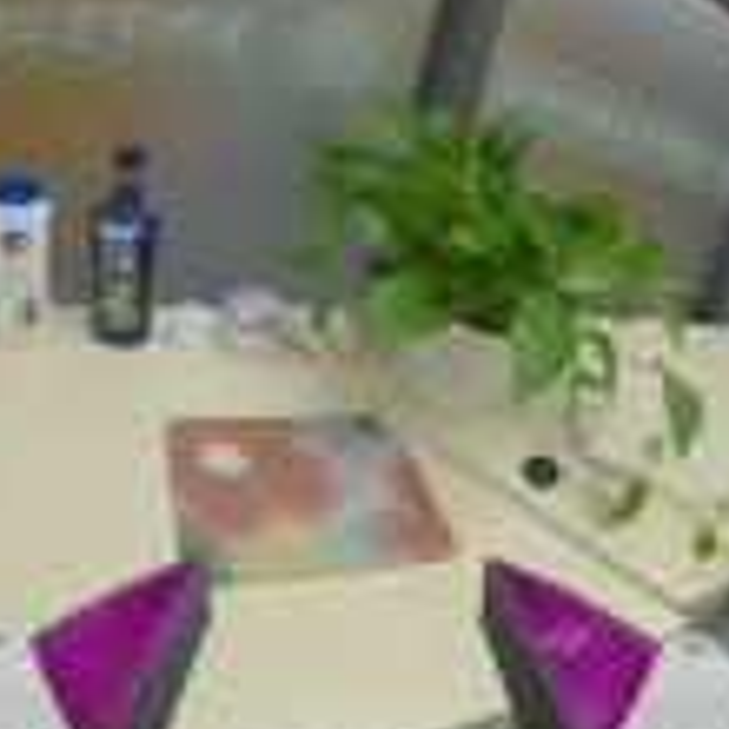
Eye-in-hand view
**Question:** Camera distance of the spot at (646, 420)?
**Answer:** ~31.9 in

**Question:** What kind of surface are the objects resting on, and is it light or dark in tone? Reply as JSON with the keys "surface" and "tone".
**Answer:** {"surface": "tabletop", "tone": "light"}

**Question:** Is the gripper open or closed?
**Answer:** It is open.

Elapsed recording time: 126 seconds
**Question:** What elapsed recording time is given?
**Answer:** The elapsed recording time is 126 seconds.

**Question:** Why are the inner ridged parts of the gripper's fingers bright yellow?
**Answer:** The ridged parts of the gripper's fingers are purple, not yellow.

